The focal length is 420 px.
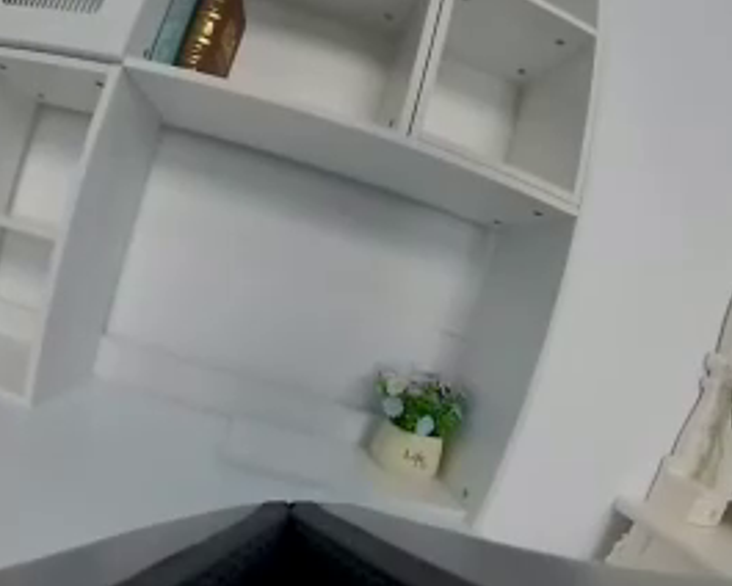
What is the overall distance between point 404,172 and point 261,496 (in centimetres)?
52.9

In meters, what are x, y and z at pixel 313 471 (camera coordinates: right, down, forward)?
(-0.077, 0.283, 0.627)

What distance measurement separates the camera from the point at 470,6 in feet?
2.127

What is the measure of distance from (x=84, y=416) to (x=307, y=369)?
0.407 metres

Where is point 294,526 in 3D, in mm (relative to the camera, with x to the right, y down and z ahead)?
(-17, 60, 98)

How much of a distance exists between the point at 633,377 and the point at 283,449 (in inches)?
33.94

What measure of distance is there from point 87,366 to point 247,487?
1.271 ft

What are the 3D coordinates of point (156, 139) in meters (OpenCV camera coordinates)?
(-0.377, -0.289, 0.681)

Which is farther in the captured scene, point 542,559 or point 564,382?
point 564,382

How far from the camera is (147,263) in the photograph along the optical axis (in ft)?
2.327

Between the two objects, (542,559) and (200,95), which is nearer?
(542,559)

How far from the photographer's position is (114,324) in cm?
69.9

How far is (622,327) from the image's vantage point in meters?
0.955

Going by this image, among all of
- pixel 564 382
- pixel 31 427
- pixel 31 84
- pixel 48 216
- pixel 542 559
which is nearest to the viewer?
pixel 542 559

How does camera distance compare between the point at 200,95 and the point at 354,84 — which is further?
the point at 354,84

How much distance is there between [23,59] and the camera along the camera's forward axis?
42.9 cm

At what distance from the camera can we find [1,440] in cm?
35.9

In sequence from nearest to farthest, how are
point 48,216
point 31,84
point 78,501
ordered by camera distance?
point 78,501
point 31,84
point 48,216

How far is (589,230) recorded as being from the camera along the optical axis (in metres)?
0.915

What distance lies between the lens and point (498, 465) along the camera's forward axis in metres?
0.620

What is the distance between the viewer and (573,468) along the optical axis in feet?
3.110

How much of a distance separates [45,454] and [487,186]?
2.289ft

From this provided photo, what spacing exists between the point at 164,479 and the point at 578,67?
0.902 meters
